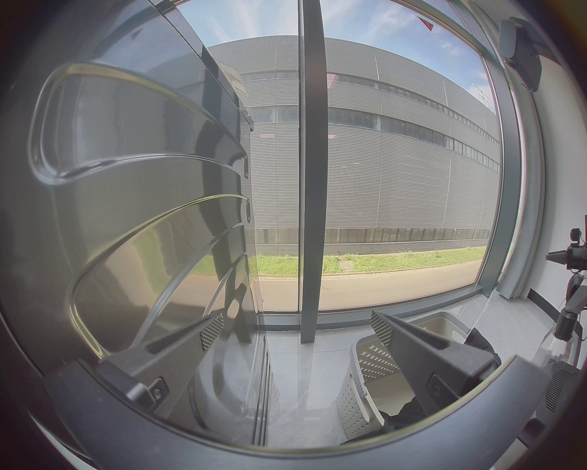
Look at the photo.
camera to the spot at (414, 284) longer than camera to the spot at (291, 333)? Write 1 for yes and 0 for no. 1
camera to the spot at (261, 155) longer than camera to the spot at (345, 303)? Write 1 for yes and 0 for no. 0
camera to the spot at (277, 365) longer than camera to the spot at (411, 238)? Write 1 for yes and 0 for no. 0
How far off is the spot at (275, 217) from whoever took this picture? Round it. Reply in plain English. Its depth is about 62 centimeters.
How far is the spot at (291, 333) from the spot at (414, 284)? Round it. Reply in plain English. Approximately 75 centimeters.
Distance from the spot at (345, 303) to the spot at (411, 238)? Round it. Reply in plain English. About 47 centimeters.
